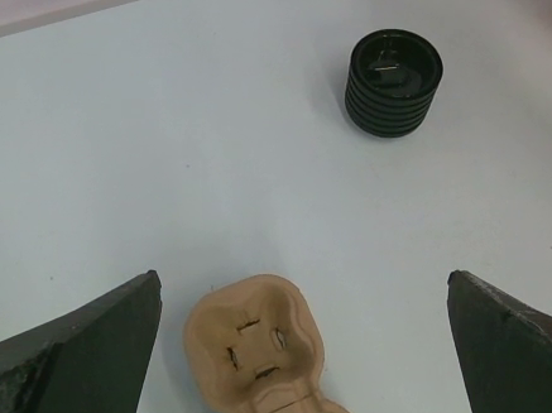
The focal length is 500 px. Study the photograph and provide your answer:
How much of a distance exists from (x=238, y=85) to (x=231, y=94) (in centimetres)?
1.4

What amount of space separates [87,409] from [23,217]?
470 mm

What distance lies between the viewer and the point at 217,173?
524 millimetres

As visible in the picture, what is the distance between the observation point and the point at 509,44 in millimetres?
571

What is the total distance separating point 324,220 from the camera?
19.64 inches

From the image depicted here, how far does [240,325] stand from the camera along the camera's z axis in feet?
1.43

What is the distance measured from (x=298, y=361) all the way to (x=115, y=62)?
1.316 feet

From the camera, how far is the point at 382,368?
441 millimetres

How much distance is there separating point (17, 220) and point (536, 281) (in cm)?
52.3

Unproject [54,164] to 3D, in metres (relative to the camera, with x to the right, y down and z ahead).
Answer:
(-0.234, -0.044, 0.539)

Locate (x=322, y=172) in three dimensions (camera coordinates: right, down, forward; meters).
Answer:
(0.050, -0.036, 0.519)

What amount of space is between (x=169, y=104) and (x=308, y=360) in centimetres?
32.4

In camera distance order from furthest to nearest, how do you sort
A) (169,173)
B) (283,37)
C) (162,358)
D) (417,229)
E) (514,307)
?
1. (283,37)
2. (169,173)
3. (417,229)
4. (162,358)
5. (514,307)

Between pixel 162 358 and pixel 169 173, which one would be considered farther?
pixel 169 173

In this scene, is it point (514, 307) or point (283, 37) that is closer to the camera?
point (514, 307)

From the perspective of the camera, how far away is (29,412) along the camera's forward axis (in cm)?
8.2

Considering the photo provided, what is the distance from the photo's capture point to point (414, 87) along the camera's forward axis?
1.602 feet

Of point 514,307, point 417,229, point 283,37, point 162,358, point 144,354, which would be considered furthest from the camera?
point 283,37

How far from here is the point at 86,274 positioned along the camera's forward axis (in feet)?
1.61

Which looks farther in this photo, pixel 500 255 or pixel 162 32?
pixel 162 32

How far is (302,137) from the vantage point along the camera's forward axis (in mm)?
536

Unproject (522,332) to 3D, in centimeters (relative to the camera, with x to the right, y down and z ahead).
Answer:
(4.9, 2.5, 9.4)

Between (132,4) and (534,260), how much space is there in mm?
546
